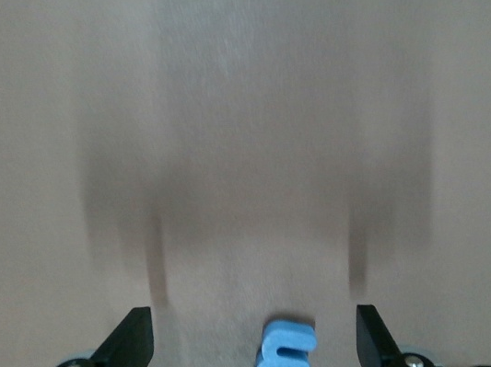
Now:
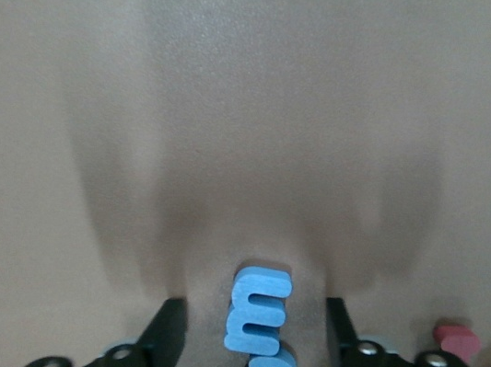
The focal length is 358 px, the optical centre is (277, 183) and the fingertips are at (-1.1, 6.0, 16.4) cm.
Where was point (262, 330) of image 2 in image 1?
out of view
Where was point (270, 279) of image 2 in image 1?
[297, 334]
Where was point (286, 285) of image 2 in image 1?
[312, 340]
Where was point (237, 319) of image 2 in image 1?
out of view
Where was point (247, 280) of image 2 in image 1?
[276, 335]
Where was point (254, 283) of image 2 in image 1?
[283, 338]
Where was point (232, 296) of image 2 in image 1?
[262, 350]
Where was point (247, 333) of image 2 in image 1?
out of view
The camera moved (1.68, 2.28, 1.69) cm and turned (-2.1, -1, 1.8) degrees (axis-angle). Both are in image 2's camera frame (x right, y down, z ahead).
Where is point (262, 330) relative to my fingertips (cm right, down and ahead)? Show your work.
Same point in image 1: out of view, so can't triangulate
Depth by eye: about 15.2 cm
Right of the camera = (x - centre x) * depth / focal length = (262 - 277) * 15.2 / 358 = -0.6 cm
Down from the camera = (y - centre y) * depth / focal length = (330 - 183) * 15.2 / 358 = 6.2 cm
Offset = (right, down, depth) - fingertips = (-0.6, 6.2, 15.2) - (-1.1, 6.0, 16.4) = (0.5, 0.2, -1.2) cm
Between the fingers? yes
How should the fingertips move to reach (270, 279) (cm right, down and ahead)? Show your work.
Same point in image 1: (297, 334)
Lens distortion: small
Without the rotation = (297, 334) rotated by (2.1, 1, -1.8) degrees = (307, 318)
Parallax in y = 318 - 279 = 39 px
Pixels from centre = 318 - 183 = 135 px
Depth = (focal length * move down - pixels from centre * move ahead) / parallax = (358 * 2.28 - 135 * 1.69) / 39 = (816.24 - 228.15) / 39 = 588.09 / 39 = 15.1 cm
Right of the camera = (x - centre x) * depth / focal length = (270 - 277) * 15.1 / 358 = -0.3 cm
Down from the camera = (y - centre y) * depth / focal length = (279 - 183) * 15.1 / 358 = 4.0 cm
Offset = (right, down, depth) - fingertips = (-0.3, 4.0, 15.1) - (-1.1, 6.0, 16.4) = (0.8, -2.0, -1.3) cm
Between the fingers? no
